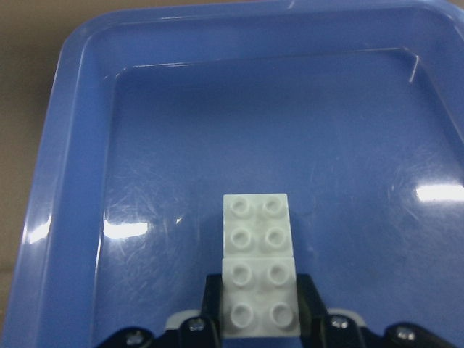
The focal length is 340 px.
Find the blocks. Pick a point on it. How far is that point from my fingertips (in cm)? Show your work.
Where the fingertips would meet: at (258, 295), depth ≈ 16.0 cm
Blocks: at (257, 239), depth ≈ 15.5 cm
Ahead = object depth - fingertip depth = 15.5 - 16.0 = -0.5 cm
Right of the fingertips ≈ -0.1 cm
Down from the fingertips ≈ -2.7 cm
Distance = √(ahead² + right² + down²) = √((-0.5)² + (-0.1)² + (-2.7)²) = 2.7 cm
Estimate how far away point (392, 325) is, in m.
0.109
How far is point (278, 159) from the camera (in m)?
0.202
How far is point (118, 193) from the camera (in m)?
0.193
